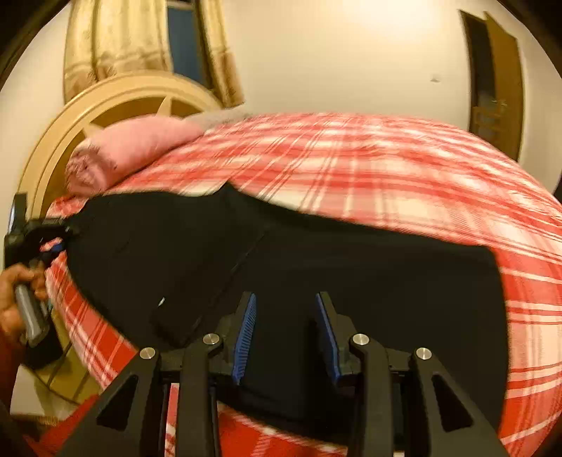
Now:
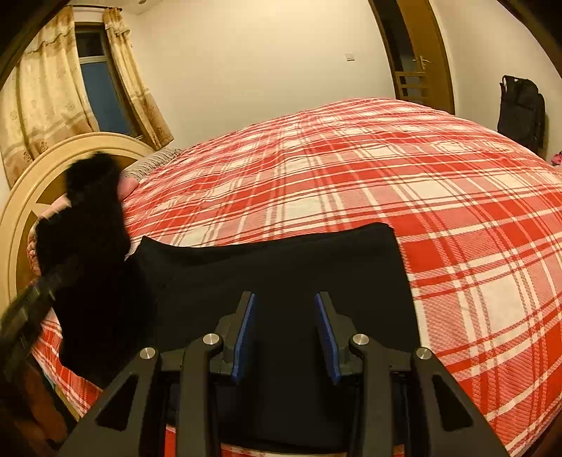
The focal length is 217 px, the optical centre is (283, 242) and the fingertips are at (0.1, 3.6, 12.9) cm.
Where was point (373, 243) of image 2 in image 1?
[474, 263]
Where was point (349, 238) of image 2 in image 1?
[457, 252]
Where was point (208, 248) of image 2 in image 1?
[310, 215]
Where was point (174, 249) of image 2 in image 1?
[264, 204]
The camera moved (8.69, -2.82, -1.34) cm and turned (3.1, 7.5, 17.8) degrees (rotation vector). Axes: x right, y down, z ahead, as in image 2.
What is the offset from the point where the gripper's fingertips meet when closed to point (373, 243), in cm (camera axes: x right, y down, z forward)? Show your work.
Match in image 1: (474, 263)
Lens distortion: too large to triangulate
Depth by eye ≈ 16.8 cm
Right of the camera ≈ 7.5 cm
Down from the camera ≈ 0.1 cm
From the fingertips = (right, down, depth) − fingertips = (7.5, 0.1, 16.8) − (0.1, 3.6, 12.9) = (7.4, -3.5, 3.9) cm
Between the fingers? no
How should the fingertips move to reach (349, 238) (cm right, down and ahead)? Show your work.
Match in image 1: (457, 252)
Lens distortion: too large to triangulate
Depth by eye ≈ 17.5 cm
Right of the camera ≈ 5.5 cm
Down from the camera ≈ -0.3 cm
From the fingertips = (right, down, depth) − fingertips = (5.5, -0.3, 17.5) − (0.1, 3.6, 12.9) = (5.4, -3.9, 4.6) cm
Between the fingers? no
